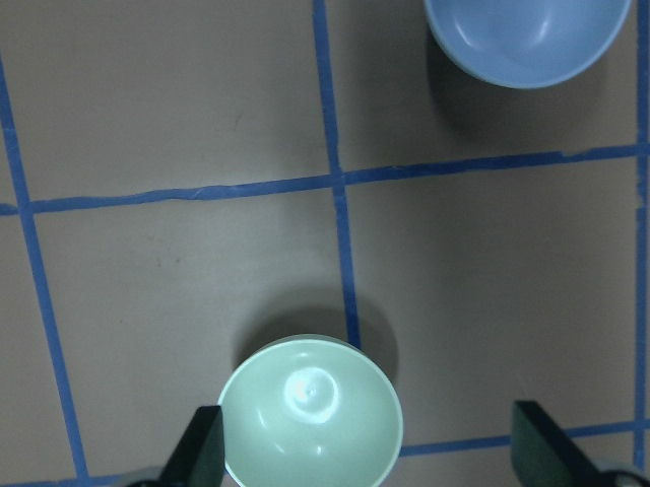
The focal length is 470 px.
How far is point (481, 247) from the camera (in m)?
0.377
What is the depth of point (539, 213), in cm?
37.4
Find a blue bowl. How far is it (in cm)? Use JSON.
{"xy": [511, 43], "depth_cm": 34.0}
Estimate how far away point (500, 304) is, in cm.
38.7
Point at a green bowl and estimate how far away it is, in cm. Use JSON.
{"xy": [312, 411], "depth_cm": 38.8}
